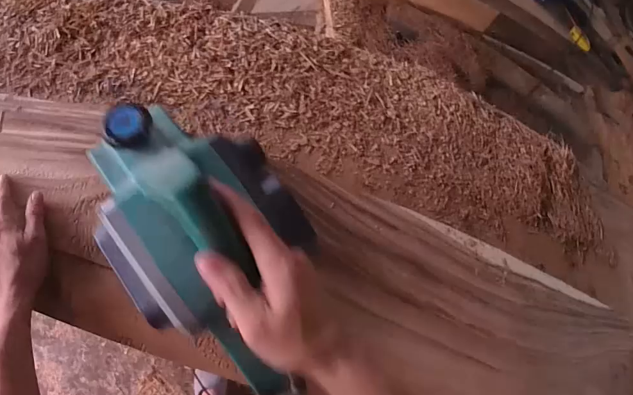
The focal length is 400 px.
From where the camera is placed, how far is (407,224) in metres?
0.484

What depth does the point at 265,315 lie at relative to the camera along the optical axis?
24.6cm

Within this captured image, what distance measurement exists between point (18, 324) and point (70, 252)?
106 millimetres

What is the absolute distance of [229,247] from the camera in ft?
0.869

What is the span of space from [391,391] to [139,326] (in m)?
0.275

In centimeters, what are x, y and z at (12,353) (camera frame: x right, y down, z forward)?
(-28.7, 14.2, 27.2)

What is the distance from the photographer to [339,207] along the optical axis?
1.527 feet

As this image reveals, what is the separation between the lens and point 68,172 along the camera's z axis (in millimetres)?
400

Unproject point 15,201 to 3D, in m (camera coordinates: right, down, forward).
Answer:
(-0.346, -0.011, 0.364)

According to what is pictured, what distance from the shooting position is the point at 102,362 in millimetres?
1131

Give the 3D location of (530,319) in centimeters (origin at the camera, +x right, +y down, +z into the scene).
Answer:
(32.9, 15.4, 50.5)

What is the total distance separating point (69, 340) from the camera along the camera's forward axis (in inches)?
44.84

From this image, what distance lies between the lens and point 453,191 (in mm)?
575

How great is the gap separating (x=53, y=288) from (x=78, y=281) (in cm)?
3.3

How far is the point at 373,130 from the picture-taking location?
0.570 metres
